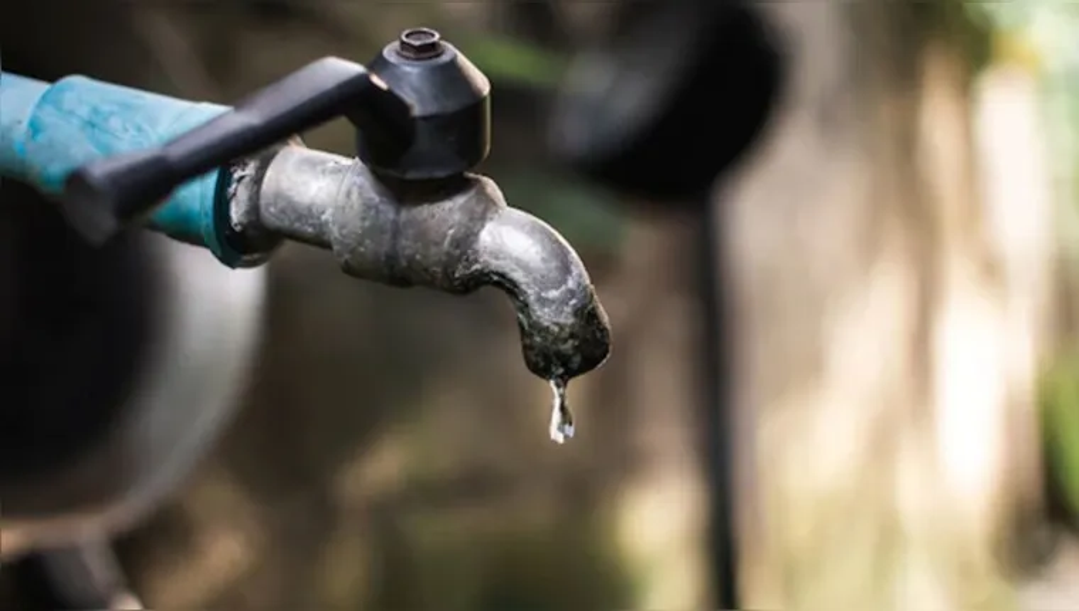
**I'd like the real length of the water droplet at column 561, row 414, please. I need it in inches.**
Around 0.5 inches long.

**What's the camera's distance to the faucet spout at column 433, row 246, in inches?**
About 18.0 inches.

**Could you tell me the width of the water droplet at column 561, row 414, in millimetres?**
Just about 5 millimetres.

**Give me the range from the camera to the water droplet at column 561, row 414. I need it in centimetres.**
Approximately 48.2 centimetres.

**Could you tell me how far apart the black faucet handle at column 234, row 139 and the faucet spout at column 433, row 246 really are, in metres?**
Looks like 0.056 metres.

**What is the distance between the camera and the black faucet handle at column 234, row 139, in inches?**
About 16.5 inches.

